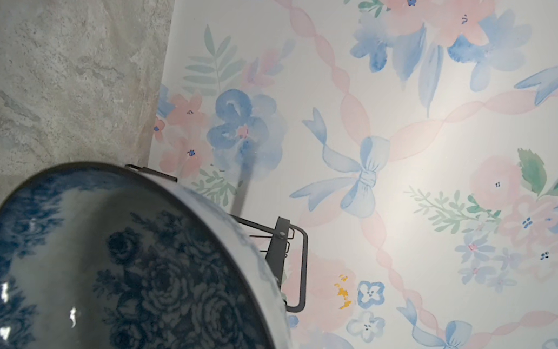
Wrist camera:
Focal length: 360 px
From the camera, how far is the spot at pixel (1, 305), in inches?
Around 5in.
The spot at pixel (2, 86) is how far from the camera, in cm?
Around 27cm.
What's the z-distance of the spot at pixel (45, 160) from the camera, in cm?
Around 35cm.
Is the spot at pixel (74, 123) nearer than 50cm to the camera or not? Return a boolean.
True
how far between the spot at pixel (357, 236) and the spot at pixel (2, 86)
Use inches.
Around 22in.
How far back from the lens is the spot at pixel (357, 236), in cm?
Around 67cm.
